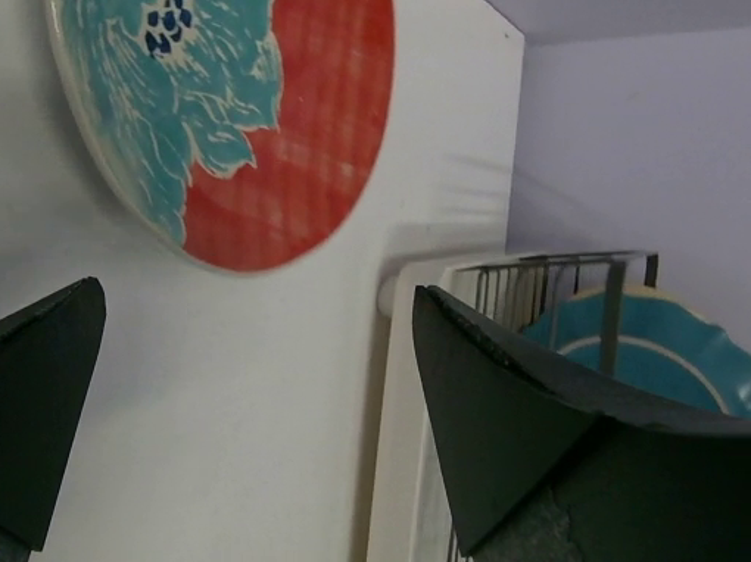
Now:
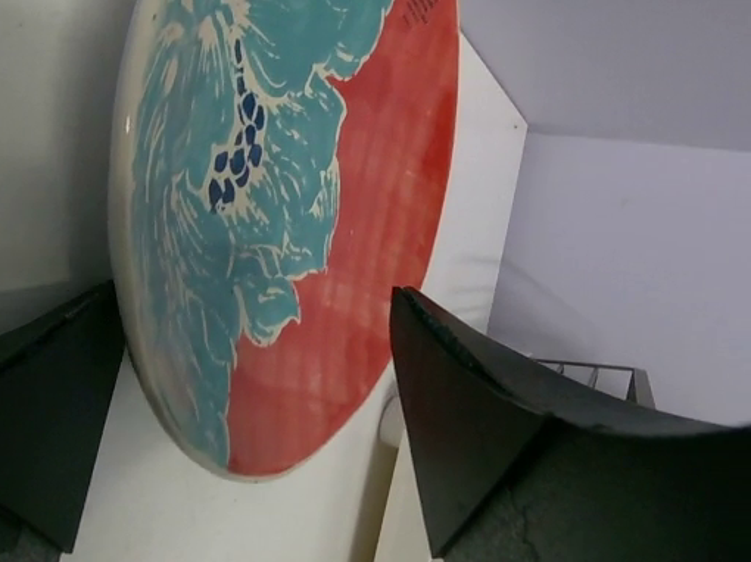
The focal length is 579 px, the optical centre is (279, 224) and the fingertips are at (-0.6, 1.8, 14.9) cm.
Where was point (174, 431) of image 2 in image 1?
[126, 200]
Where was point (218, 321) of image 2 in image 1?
[168, 144]
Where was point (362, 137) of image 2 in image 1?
[298, 17]
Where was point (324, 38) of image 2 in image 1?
out of view
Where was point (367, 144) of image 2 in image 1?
[304, 24]
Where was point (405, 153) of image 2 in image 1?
[348, 34]
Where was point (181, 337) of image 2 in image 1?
[131, 142]
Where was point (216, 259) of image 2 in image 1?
[160, 95]
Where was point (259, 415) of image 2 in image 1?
[218, 227]
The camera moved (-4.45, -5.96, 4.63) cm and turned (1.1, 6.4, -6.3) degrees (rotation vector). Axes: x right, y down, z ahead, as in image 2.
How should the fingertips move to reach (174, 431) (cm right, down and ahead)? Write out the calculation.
Same point in image 1: (126, 200)
Lens distortion: small
Without the rotation = (126, 200) rotated by (-1.1, -6.4, 6.3) degrees = (58, 190)
Disparity in y = 190 - 431 = -241 px
Pixels from centre = 190 - 224 = -34 px
Depth = (focal length * move down - pixels from centre * move ahead) / disparity = (579 * (-5.96) - (-34) * 4.63) / (-241) = (-3450.84 - (-157.42)) / (-241) = -3293.42 / (-241) = 13.7 cm
Right of the camera = (x - centre x) * depth / focal length = (174 - 279) * 13.7 / 579 = -2.5 cm
Down from the camera = (y - centre y) * depth / focal length = (431 - 224) * 13.7 / 579 = 4.9 cm
From the fingertips = (right, down, depth) - fingertips = (-2.5, 4.9, 13.7) - (-0.6, 1.8, 14.9) = (-1.9, 3.1, -1.2) cm
Would closing now pinch that exact spot? maybe
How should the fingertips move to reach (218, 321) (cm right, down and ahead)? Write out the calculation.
Same point in image 1: (168, 144)
Lens distortion: small
Without the rotation = (168, 144) rotated by (-1.1, -6.4, 6.3) degrees = (109, 138)
Disparity in y = 138 - 321 = -183 px
Pixels from centre = 138 - 224 = -86 px
Depth = (focal length * move down - pixels from centre * move ahead) / disparity = (579 * (-5.96) - (-86) * 4.63) / (-183) = (-3450.84 - (-398.18)) / (-183) = -3052.66 / (-183) = 16.7 cm
Right of the camera = (x - centre x) * depth / focal length = (218 - 279) * 16.7 / 579 = -1.8 cm
Down from the camera = (y - centre y) * depth / focal length = (321 - 224) * 16.7 / 579 = 2.8 cm
From the fingertips = (right, down, depth) - fingertips = (-1.8, 2.8, 16.7) - (-0.6, 1.8, 14.9) = (-1.2, 1.0, 1.8) cm
Would closing now pinch that exact spot? no
